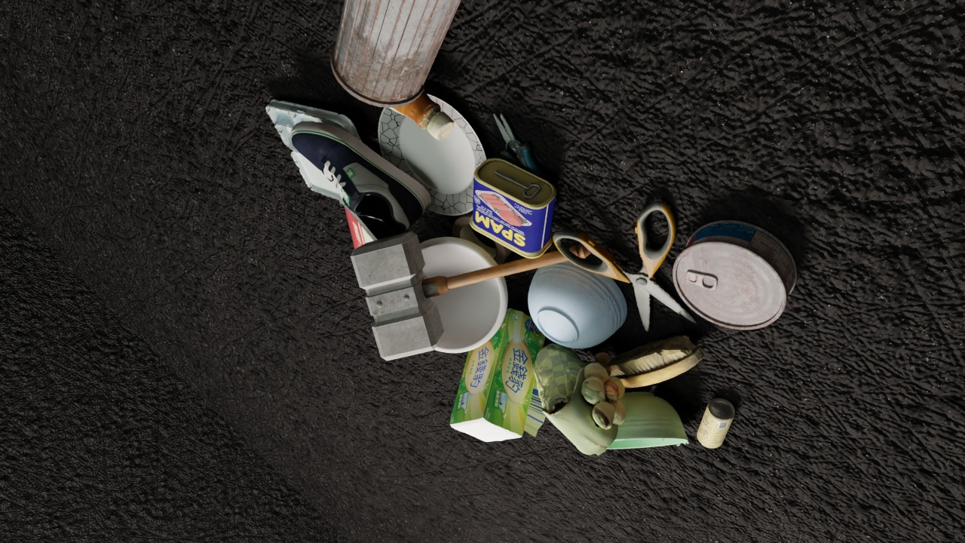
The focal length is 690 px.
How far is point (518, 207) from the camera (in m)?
0.88
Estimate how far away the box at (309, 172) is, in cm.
111.8
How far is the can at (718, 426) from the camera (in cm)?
100.3
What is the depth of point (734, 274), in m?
0.79
